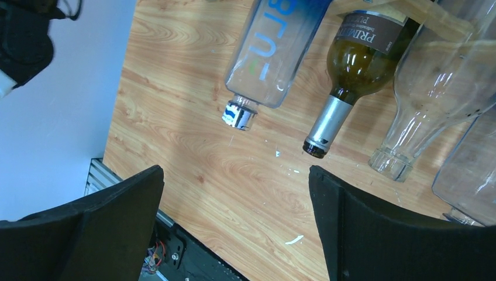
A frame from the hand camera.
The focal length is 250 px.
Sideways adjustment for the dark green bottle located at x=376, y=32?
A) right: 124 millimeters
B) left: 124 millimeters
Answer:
A
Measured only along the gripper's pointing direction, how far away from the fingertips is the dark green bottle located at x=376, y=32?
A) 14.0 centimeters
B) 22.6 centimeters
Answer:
A
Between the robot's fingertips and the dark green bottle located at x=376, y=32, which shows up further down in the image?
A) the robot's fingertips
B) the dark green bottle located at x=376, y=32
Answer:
A
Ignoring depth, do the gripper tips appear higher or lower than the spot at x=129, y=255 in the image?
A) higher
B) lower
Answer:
A
